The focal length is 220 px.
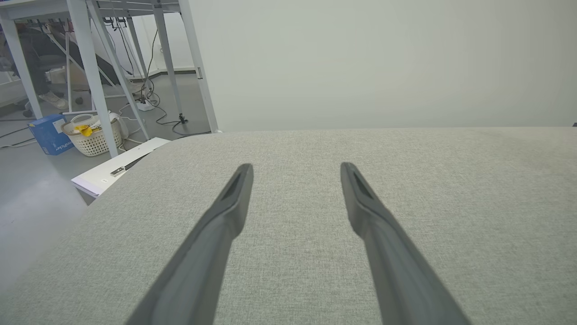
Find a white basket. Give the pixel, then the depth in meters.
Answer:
(93,138), 1.016 meters

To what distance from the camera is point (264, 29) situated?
21.69 inches

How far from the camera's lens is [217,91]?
655 mm

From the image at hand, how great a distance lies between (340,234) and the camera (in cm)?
22.3

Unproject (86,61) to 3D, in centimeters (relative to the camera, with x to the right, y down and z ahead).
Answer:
(-72.6, -33.7, 75.9)

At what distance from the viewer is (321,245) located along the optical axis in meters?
0.214

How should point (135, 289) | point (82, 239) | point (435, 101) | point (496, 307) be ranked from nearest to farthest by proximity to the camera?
point (496, 307) < point (135, 289) < point (82, 239) < point (435, 101)

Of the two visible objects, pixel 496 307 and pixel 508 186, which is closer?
pixel 496 307

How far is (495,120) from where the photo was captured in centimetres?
60.4

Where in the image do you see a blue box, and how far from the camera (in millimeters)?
(47, 135), 1056 millimeters

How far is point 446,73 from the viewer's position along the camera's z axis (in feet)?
1.823

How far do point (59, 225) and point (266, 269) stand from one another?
913 mm

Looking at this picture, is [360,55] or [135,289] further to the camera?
[360,55]

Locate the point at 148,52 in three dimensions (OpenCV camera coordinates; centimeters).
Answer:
(-139.0, -103.2, 215.8)

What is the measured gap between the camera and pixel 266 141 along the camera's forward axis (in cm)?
41.0

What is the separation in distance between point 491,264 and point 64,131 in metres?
1.534

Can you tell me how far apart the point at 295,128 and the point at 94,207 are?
1.698ft

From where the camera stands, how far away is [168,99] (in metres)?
1.807

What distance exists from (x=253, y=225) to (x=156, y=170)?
0.216 m
